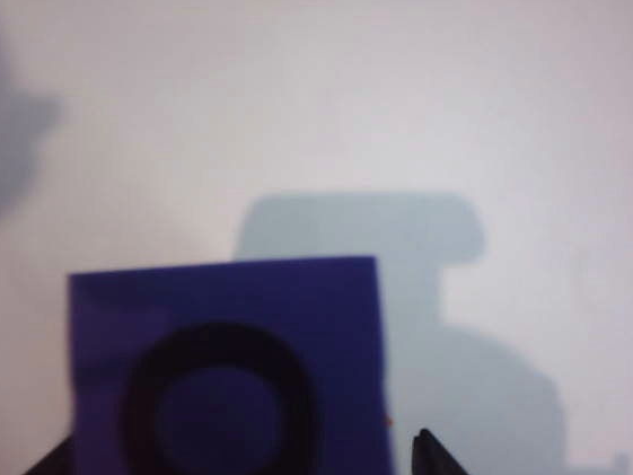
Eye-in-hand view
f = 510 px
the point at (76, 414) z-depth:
3.1in
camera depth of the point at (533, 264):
7.1in
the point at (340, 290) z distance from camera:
3.1in
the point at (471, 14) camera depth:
7.8in
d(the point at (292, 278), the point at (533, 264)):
5.0in
